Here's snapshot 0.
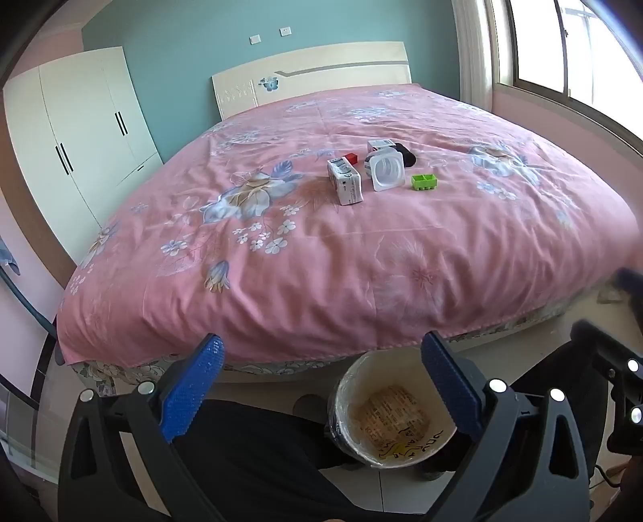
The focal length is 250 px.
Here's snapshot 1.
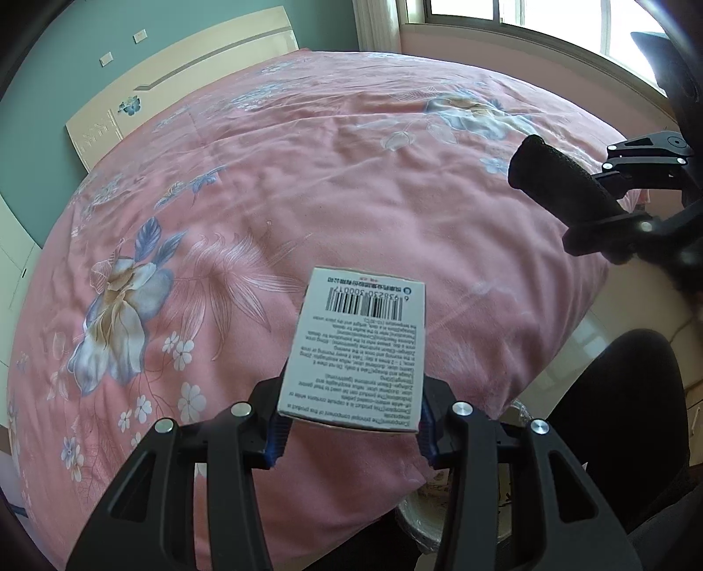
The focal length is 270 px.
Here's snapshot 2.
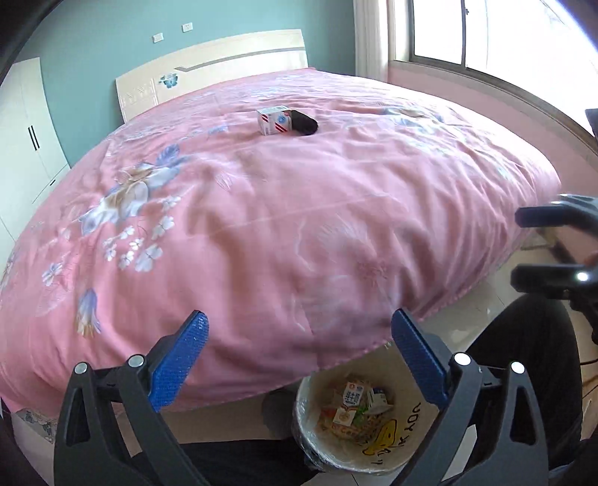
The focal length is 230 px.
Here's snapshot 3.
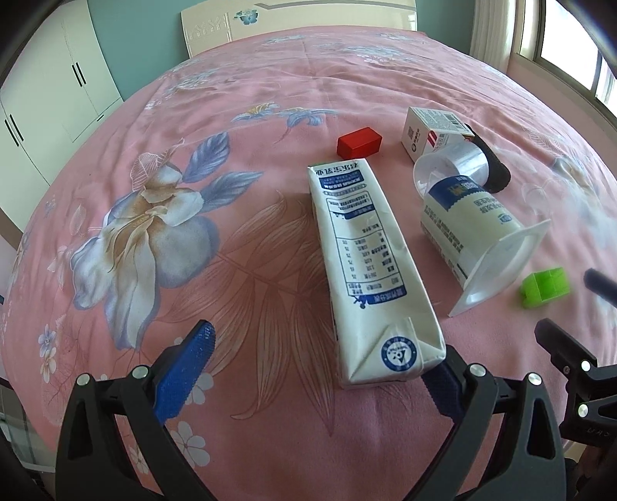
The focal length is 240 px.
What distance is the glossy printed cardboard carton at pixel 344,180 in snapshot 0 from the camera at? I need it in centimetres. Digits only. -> 36.1
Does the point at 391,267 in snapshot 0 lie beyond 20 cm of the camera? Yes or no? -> Yes.
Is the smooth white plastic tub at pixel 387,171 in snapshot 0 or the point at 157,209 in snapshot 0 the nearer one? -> smooth white plastic tub at pixel 387,171 in snapshot 0
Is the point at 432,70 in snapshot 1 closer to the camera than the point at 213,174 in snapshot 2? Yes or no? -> No.
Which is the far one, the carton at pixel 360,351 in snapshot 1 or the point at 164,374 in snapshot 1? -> point at 164,374 in snapshot 1
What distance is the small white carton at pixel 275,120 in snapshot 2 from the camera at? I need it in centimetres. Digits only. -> 36.6
